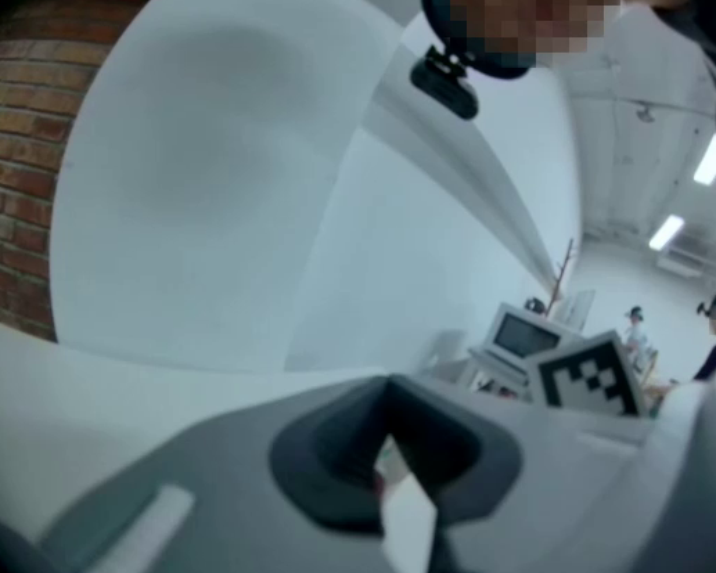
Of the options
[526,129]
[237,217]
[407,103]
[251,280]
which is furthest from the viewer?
[526,129]

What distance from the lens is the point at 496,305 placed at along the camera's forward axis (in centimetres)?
124.2

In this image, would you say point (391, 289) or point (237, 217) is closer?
point (237, 217)

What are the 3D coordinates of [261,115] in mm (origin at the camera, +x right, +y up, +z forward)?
(-135, 221, 216)

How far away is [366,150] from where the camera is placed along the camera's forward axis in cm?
46.2

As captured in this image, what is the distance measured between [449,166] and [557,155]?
3.520ft

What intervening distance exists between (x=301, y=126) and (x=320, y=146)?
3.9 centimetres

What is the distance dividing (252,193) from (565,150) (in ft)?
6.655

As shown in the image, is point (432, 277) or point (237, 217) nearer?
point (237, 217)

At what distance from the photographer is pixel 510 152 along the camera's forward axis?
0.536 metres

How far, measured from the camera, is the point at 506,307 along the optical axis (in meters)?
0.773

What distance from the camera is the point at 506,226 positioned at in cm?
96.1

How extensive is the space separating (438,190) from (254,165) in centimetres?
58.3

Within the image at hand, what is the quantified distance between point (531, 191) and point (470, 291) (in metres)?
0.579

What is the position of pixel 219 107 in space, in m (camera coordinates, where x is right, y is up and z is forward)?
(-0.183, 0.219, 0.188)

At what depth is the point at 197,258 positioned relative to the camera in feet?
0.815

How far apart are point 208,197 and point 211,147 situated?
63 millimetres

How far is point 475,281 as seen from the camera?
965 millimetres

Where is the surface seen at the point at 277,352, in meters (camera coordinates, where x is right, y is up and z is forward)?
(-0.144, -0.118, 0.361)

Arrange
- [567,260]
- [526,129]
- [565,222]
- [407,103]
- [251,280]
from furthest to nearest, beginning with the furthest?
[565,222] → [567,260] → [526,129] → [407,103] → [251,280]

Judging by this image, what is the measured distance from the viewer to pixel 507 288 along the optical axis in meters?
1.264

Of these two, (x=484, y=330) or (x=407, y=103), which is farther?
(x=484, y=330)

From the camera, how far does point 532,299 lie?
171.6 centimetres
